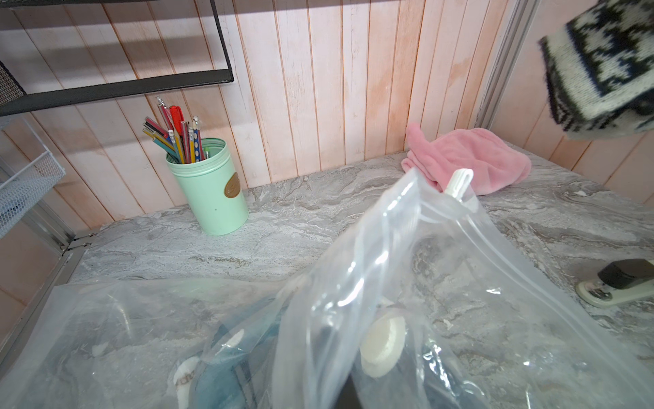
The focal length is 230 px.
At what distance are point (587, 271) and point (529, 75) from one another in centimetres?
49.7

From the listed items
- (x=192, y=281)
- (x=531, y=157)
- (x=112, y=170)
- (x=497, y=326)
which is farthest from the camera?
(x=531, y=157)

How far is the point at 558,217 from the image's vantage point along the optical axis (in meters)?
0.442

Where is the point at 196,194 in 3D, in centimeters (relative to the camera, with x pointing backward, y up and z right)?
(-40.6, 2.4, -22.1)

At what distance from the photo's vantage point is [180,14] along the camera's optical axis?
1.301 ft

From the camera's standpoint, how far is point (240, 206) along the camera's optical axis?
461 millimetres

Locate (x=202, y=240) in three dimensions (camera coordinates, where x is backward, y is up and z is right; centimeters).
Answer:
(-45.7, -5.8, -23.8)

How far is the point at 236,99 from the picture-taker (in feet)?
1.597

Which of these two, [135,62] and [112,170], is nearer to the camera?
[135,62]

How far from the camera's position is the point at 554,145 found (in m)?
0.585

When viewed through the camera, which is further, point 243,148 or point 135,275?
point 243,148

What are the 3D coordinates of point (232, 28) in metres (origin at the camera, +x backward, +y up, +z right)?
(-0.426, 0.314, -0.165)

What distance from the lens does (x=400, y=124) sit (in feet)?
2.118

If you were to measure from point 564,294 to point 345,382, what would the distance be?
44.1 centimetres

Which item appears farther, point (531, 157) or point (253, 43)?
point (531, 157)

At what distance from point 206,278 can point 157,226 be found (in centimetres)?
21.0

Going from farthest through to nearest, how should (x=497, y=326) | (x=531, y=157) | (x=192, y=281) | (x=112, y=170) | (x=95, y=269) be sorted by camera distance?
(x=531, y=157)
(x=112, y=170)
(x=95, y=269)
(x=192, y=281)
(x=497, y=326)

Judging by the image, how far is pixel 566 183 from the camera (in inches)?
20.19

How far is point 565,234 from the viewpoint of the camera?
1.347 ft

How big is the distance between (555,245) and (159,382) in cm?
63.5

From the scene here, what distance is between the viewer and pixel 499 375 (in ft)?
0.879

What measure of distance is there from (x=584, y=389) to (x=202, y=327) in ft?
1.546

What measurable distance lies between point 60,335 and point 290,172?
49.0 cm
